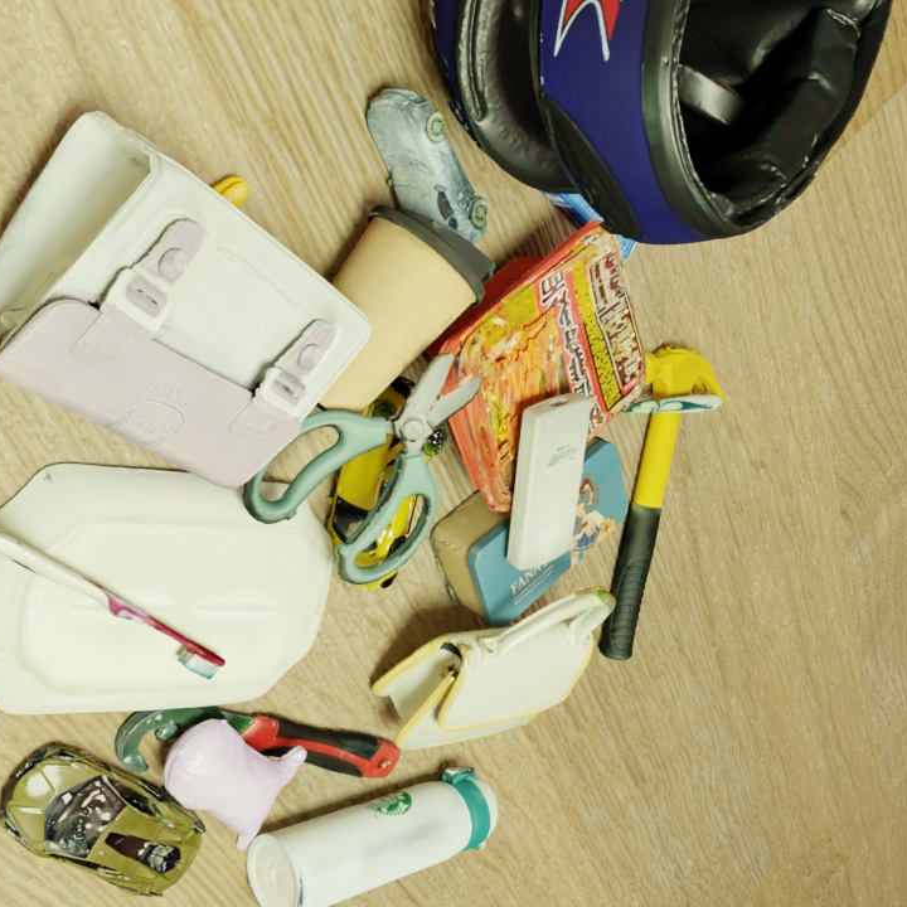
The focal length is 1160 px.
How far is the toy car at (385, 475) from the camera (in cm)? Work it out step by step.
Endpoints: (412, 384), (335, 549)
True size ≈ 12.6 cm
Size in pixels = √((412 − 335)² + (549 − 384)²) = 182 px
Depth = focal length × true size ÷ size in pixels = 1160 × 12.6 ÷ 182 = 80.3 cm
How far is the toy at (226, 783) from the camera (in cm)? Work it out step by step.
Endpoints: (302, 746), (237, 846)
True size ≈ 8.2 cm
Size in pixels = √((302 − 237)² + (846 − 746)²) = 119 px
Depth = focal length × true size ÷ size in pixels = 1160 × 8.2 ÷ 119 = 79.9 cm
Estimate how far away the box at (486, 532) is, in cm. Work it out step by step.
Endpoints: (452, 596), (615, 446)
True size ≈ 17.8 cm
Size in pixels = √((615 − 452)² + (596 − 446)²) = 222 px
Depth = focal length × true size ÷ size in pixels = 1160 × 17.8 ÷ 222 = 93.0 cm
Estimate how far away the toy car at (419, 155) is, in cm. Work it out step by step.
Endpoints: (392, 88), (470, 242)
True size ≈ 11.3 cm
Size in pixels = √((470 − 392)² + (242 − 88)²) = 173 px
Depth = focal length × true size ÷ size in pixels = 1160 × 11.3 ÷ 173 = 75.8 cm
